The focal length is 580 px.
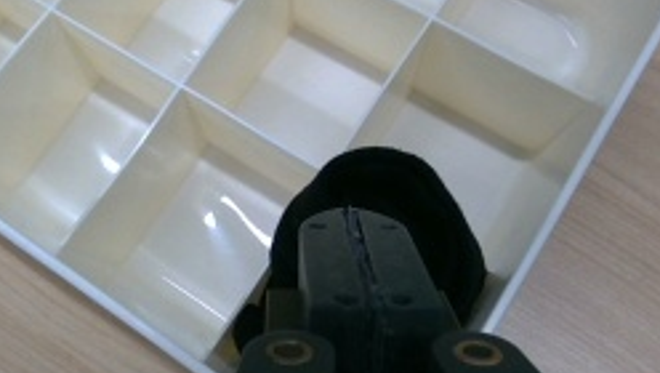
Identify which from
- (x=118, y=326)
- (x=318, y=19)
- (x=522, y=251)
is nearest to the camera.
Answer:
(x=522, y=251)

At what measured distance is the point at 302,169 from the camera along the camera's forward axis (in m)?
0.187

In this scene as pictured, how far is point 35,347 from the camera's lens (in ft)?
0.693

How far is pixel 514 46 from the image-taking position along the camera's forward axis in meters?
0.245

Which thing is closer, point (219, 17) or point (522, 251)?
point (522, 251)

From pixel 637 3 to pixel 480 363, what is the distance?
18.8 cm

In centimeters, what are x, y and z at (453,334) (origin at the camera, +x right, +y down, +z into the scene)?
(1.6, 1.9, 7.5)

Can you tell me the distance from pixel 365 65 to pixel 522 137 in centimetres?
6.9

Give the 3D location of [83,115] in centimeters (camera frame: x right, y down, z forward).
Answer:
(-10.3, -2.9, 23.8)

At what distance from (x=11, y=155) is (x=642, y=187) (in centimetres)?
24.2

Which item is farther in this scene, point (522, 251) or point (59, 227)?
point (59, 227)

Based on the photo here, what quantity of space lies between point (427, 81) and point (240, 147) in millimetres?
76

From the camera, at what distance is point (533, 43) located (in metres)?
0.245

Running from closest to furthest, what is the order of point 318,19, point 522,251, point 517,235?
point 522,251 → point 517,235 → point 318,19

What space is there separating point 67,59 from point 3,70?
29mm

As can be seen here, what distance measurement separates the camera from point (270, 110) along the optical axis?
0.238 meters

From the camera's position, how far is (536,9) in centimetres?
24.9

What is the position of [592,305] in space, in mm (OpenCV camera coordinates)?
(96, 44, 214)

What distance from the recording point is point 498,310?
136 millimetres

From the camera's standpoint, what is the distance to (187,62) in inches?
9.69

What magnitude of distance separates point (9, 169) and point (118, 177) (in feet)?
0.226

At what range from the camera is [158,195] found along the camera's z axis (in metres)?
0.214

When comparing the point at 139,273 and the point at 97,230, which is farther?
the point at 139,273
